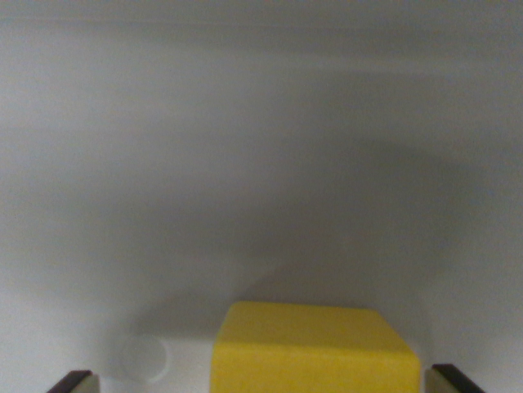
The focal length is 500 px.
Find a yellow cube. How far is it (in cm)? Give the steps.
Location: (315, 348)
Endpoints: (214, 347), (409, 347)
Size in pixels = 409 - 214 = 195 px
Actual size: about 4.4 cm
Distance from the camera = focal length * actual size / size in pixels = 500 * 4.4 / 195 = 11.3 cm
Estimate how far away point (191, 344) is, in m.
0.148
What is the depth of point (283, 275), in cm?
14.8
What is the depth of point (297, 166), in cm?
14.8
